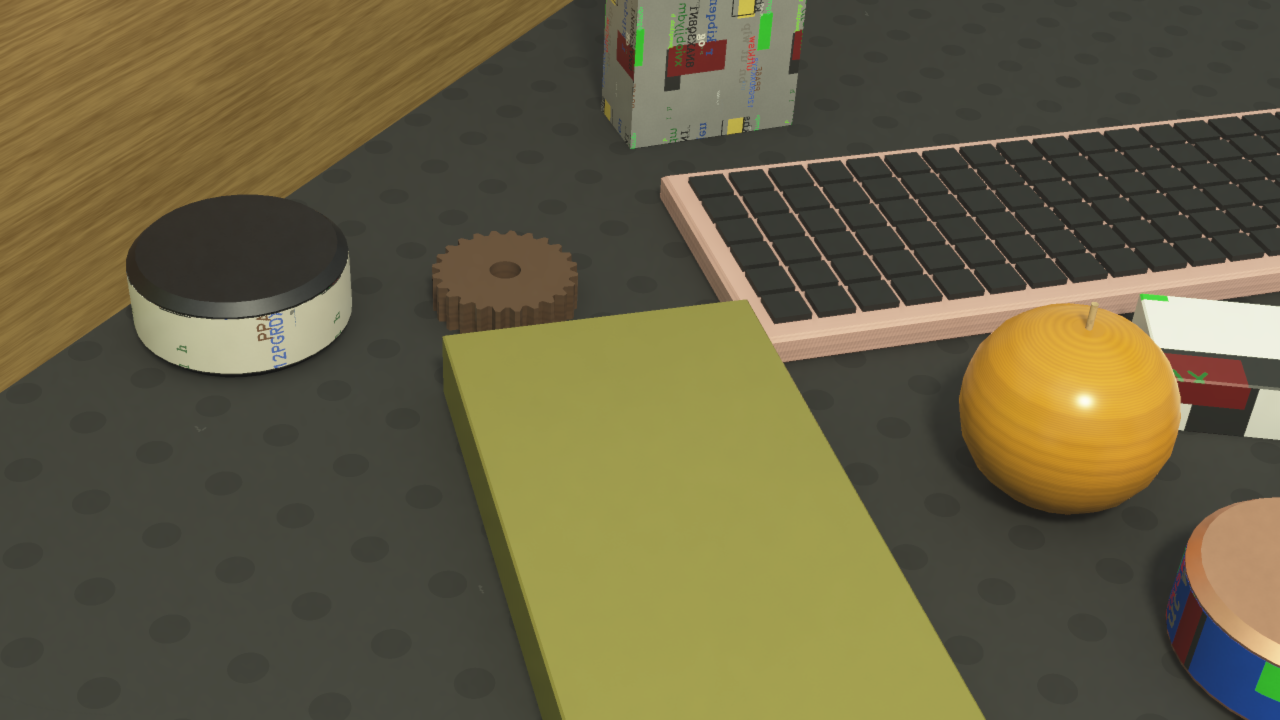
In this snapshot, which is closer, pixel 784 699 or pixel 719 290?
pixel 784 699

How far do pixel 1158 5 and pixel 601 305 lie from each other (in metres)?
0.448

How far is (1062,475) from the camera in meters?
0.572

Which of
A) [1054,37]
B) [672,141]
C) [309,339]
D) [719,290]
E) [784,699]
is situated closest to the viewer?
[784,699]

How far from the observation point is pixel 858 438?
2.093 feet

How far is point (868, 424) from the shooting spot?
64.5 cm

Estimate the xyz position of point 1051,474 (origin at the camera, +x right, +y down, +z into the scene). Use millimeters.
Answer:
(140, 39, 573)

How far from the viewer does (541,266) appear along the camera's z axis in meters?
0.691

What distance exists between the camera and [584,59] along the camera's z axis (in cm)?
87.7

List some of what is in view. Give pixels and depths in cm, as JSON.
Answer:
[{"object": "can", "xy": [239, 285], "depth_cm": 63.7}]

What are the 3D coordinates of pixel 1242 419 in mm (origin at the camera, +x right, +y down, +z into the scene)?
(230, 23, 645)

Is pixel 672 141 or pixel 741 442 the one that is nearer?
pixel 741 442

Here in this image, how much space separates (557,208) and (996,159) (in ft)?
0.669

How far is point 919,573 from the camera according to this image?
1.906 feet

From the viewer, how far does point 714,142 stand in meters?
0.814

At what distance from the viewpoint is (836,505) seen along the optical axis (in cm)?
56.5

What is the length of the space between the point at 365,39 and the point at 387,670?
0.746 metres

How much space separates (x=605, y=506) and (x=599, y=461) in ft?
0.075
